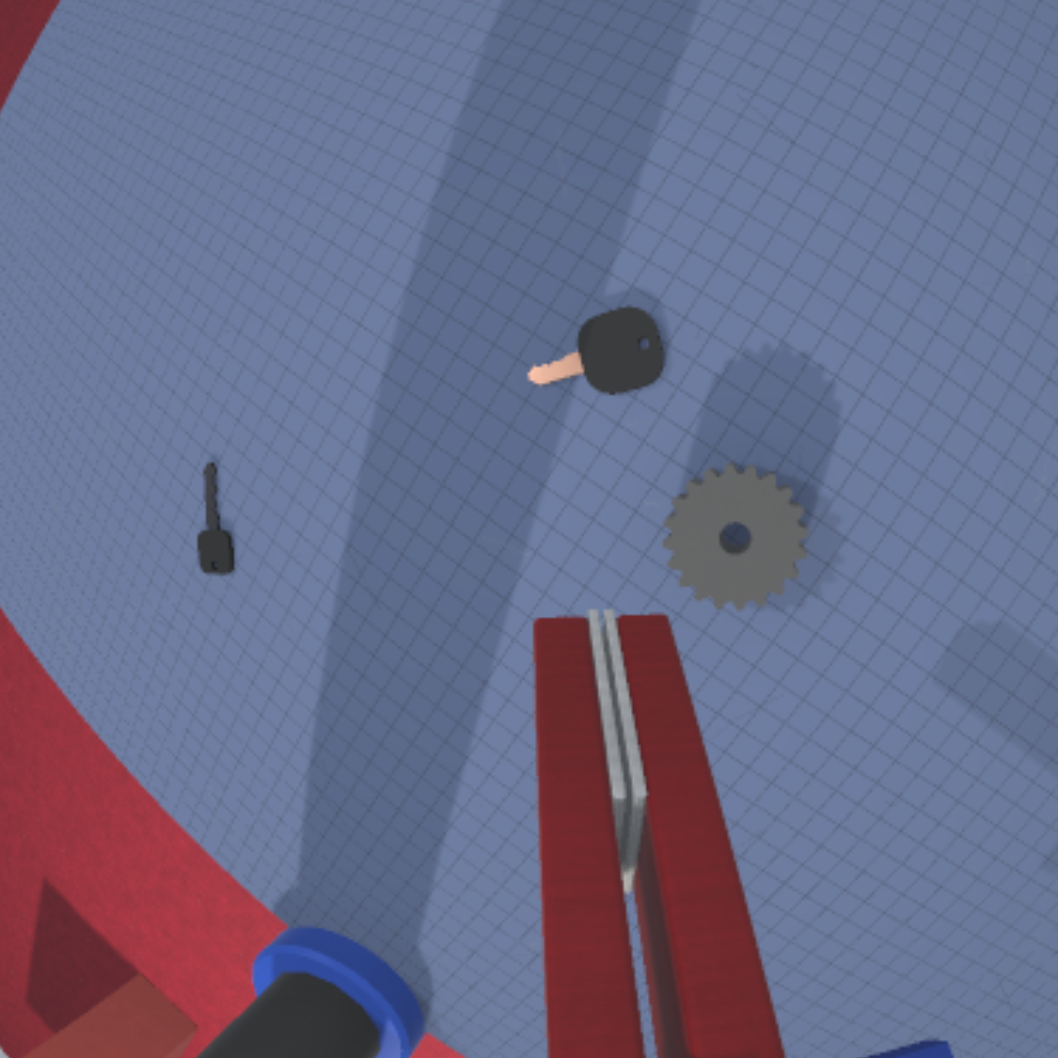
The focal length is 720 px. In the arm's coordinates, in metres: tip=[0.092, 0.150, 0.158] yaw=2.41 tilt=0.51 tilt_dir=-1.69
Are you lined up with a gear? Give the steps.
Gear: pixel (726, 565)
Where the gripper would land: (678, 553)
Gap right in the picture ~ 0.014 m
Gap up in the picture ~ -0.004 m
Picture right, in the arm's axes = (cos(yaw), sin(yaw)) = (cos(2.41), sin(2.41)) = (-0.744, 0.668)
Picture up, in the arm's axes = (-sin(yaw), cos(yaw)) = (-0.668, -0.744)
Move = gap right * picture right + gap up * picture up = 0.014 * (-0.744, 0.668) + (-0.004) * (-0.668, -0.744) = (-0.008, 0.012) m
Goal = tip + move = (0.092, 0.150) + (-0.008, 0.012) = (0.084, 0.162) m
Distance to move = sqrt((-0.008)**2 + 0.012**2) = 0.014 m
Lined up (within 0.02 m)? 0.014 < 0.02, so yes
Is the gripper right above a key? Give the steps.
Key: pixel (610, 354)
Where the gripper would land: (678, 553)
Gap right in the picture ~ -0.024 m
Gap up in the picture ~ 0.063 m
Picture right, in the arm's axes = (cos(yaw), sin(yaw)) = (cos(2.41), sin(2.41)) = (-0.744, 0.668)
Picture up, in the arm's axes = (-sin(yaw), cos(yaw)) = (-0.668, -0.744)
Move = gap right * picture right + gap up * picture up = -0.024 * (-0.744, 0.668) + 0.063 * (-0.668, -0.744) = (-0.024, -0.063) m
Goal = tip + move = (0.092, 0.150) + (-0.024, -0.063) = (0.068, 0.087) m
Distance to move = sqrt((-0.024)**2 + (-0.063)**2) = 0.067 m
Lined up (within 0.02 m)? 0.067 >= 0.02, so no
